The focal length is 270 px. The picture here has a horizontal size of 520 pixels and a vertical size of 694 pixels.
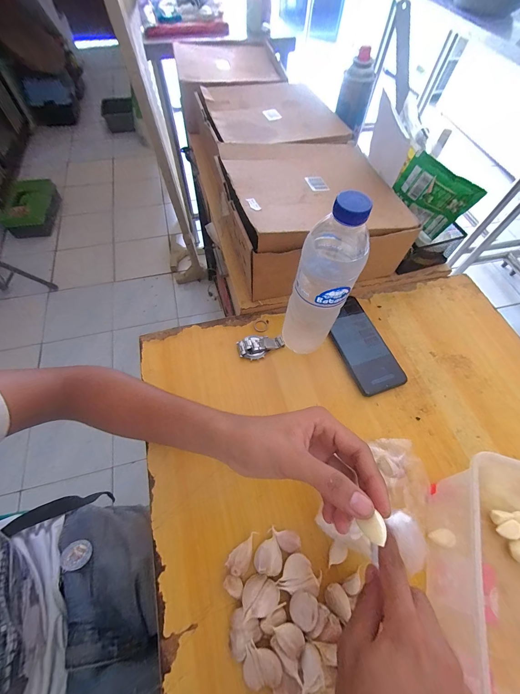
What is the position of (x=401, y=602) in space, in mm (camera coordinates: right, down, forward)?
(99, 178, 190)

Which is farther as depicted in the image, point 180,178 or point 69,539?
point 180,178

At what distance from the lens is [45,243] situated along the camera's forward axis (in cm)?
144.6

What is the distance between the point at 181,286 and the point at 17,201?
38.95 inches

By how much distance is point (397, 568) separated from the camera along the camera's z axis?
0.213 meters

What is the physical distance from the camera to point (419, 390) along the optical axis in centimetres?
39.1

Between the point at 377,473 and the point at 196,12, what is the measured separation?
1497mm

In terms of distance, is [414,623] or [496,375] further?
[496,375]

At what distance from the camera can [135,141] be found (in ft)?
7.075

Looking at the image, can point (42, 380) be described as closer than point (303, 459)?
No

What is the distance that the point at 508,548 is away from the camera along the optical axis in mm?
302

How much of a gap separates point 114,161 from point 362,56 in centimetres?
205.5

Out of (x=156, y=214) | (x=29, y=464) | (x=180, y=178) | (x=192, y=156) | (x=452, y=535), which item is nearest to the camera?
(x=452, y=535)

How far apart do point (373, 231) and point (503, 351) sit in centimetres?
28.2

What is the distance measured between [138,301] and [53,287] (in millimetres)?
427

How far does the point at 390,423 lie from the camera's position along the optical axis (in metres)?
0.368

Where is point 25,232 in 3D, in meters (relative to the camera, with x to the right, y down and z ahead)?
(-1.244, -0.608, 1.448)

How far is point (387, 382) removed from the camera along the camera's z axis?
0.385m

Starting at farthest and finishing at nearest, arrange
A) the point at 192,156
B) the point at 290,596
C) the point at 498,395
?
1. the point at 192,156
2. the point at 498,395
3. the point at 290,596

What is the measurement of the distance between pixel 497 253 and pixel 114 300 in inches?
74.31

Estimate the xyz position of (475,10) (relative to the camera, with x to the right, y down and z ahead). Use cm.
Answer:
(99.8, -156.0, 126.5)

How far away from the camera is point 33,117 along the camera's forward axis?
1.907 m

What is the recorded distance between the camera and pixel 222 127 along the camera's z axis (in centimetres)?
54.3
